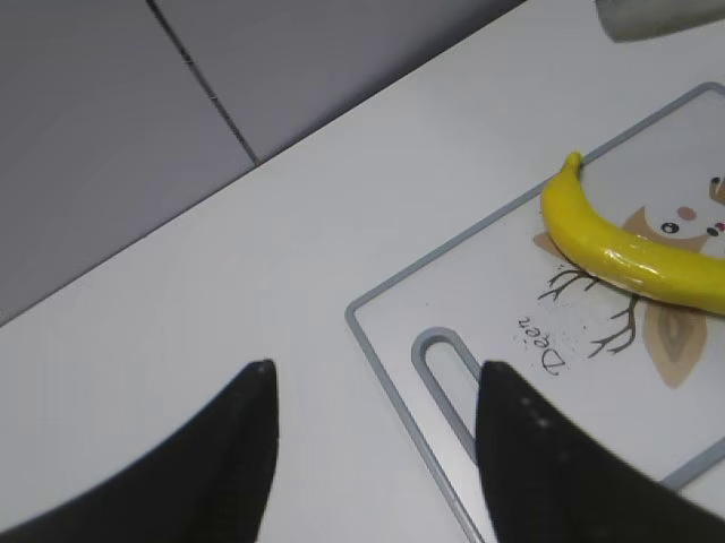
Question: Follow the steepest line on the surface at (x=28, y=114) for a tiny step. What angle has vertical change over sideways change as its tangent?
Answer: About 89°

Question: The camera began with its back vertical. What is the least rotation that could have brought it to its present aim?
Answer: About 56°

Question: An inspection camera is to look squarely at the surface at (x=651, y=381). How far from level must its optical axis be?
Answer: About 90°

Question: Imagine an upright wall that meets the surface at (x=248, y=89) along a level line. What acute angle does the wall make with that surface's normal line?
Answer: About 90°

